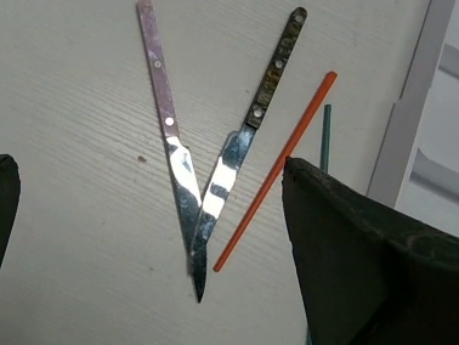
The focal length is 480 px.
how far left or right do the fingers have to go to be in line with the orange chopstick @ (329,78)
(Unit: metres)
right by 0.141 metres
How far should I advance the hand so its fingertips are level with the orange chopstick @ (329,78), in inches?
7.6 inches
